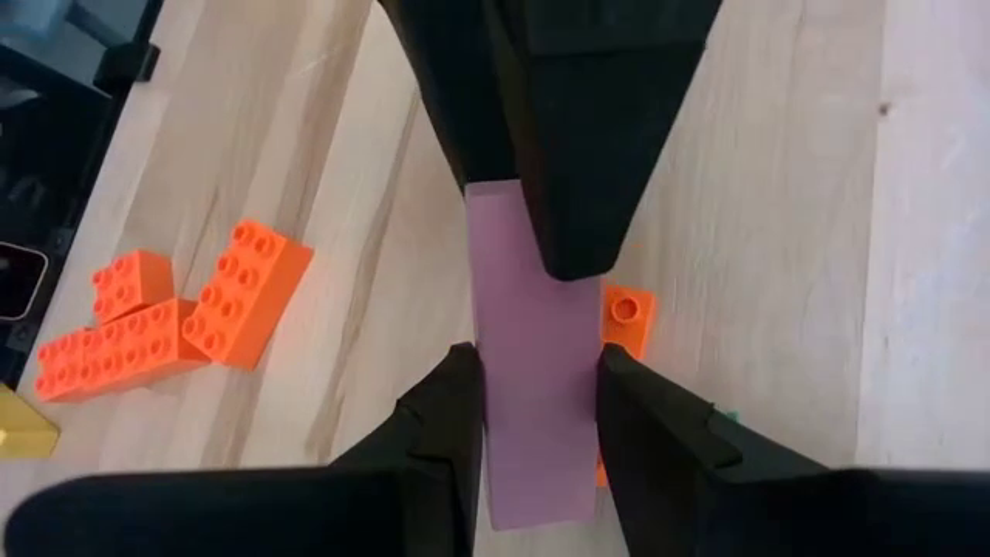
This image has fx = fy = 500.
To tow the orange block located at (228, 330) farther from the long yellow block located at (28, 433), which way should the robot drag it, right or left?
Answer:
right
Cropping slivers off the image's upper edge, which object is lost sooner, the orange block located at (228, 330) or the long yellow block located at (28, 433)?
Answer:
the orange block
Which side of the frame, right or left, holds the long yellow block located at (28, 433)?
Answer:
left
